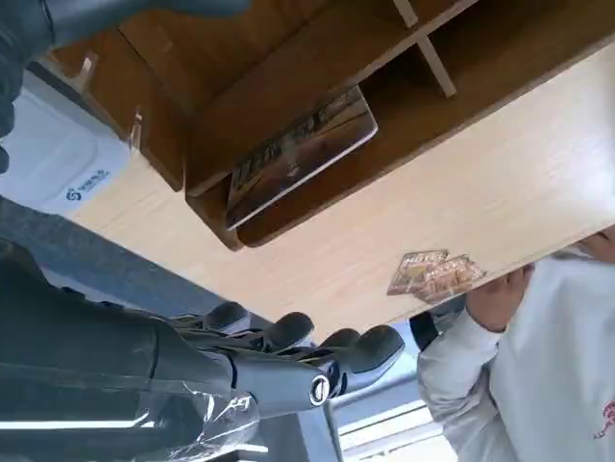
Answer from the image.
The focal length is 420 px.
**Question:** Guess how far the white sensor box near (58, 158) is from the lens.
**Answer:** 0.240 meters

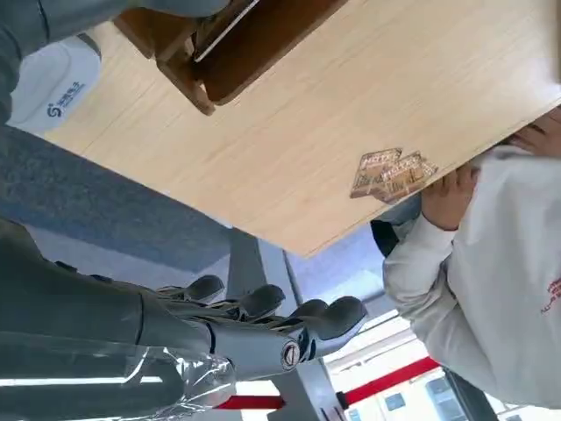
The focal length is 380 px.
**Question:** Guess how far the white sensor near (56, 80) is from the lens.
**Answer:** 0.244 meters

